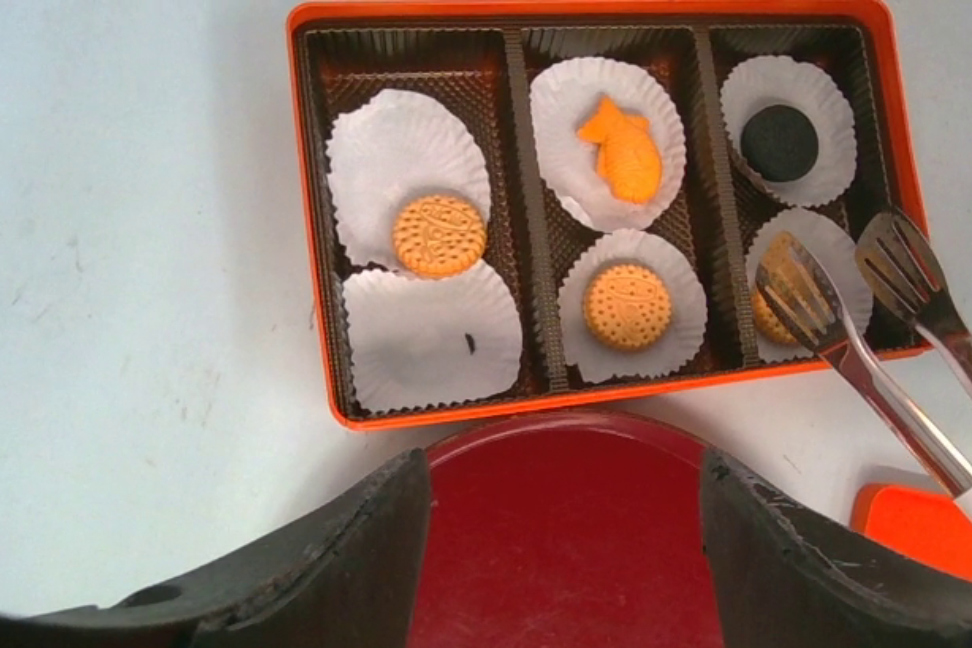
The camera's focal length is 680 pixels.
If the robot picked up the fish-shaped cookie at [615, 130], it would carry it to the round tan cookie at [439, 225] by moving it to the left in the frame.
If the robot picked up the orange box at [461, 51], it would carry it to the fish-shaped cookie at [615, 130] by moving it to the right in the frame.
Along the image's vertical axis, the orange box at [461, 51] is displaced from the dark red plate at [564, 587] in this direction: up.
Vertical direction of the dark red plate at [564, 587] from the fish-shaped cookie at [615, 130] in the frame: down
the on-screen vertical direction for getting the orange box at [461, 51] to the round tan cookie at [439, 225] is down
